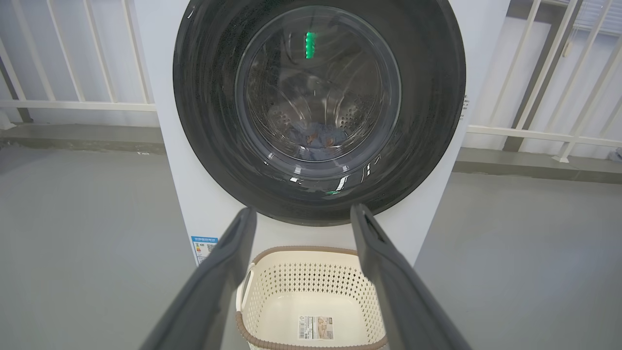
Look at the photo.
The photo places the point at (377, 72) at a depth of 41 cm.
From the lens, the point at (509, 205) is about 100 cm away.
The range from the camera to the point at (475, 324) is 53 cm.
The depth gap between the point at (395, 201) and the farther point at (528, 263) is 24 cm.
The point at (473, 283) is at a depth of 63 cm.
Judging by eye, the point at (471, 52) is 38 cm from the camera.
The real-world distance between the point at (509, 205) and the point at (475, 324) is approximately 71 cm.
